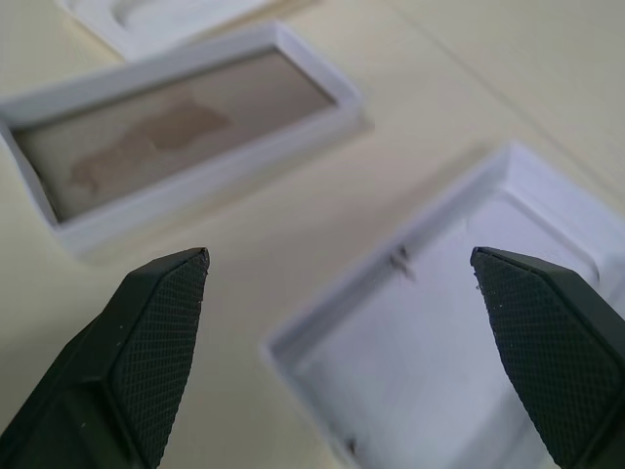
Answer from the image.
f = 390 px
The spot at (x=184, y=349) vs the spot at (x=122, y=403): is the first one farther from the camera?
Yes
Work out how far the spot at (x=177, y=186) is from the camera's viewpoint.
Roughly 7.7 inches from the viewpoint.
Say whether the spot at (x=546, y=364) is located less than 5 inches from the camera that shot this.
Yes
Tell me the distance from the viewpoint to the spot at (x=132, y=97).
Somewhere near 9.1 inches.
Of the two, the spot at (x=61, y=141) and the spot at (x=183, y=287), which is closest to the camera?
Should be the spot at (x=183, y=287).
